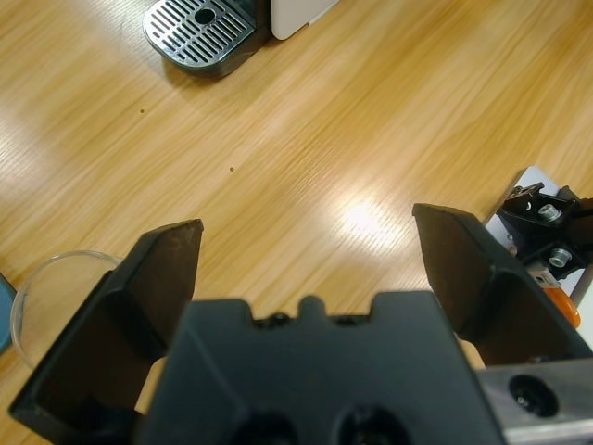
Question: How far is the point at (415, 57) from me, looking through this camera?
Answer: 29.8 cm

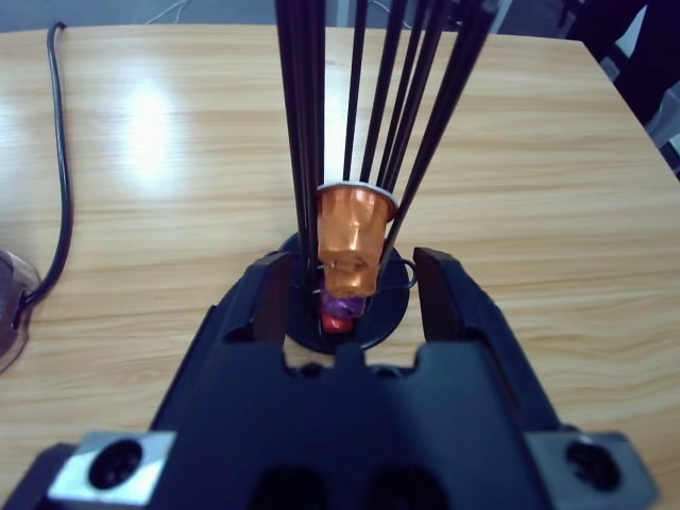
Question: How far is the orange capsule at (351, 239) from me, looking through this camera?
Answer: 10.6 cm

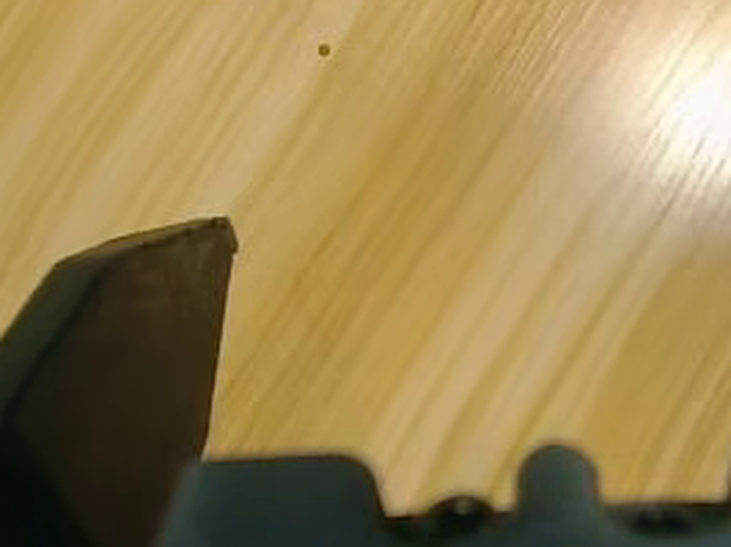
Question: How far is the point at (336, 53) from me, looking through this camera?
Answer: 27.5 cm

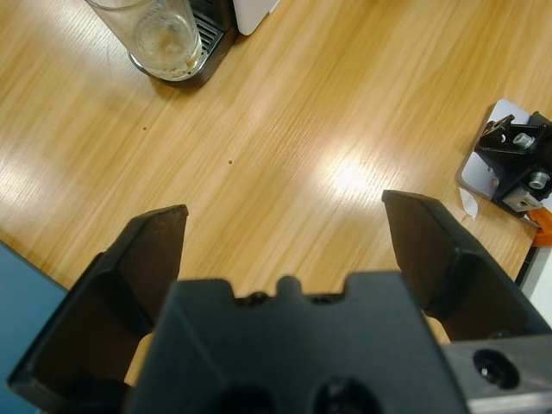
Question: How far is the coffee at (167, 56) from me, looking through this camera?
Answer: 22.7 cm

